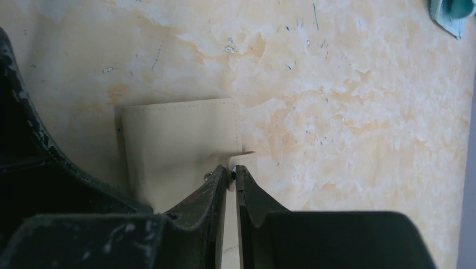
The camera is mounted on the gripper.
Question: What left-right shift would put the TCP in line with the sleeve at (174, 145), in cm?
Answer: left 3

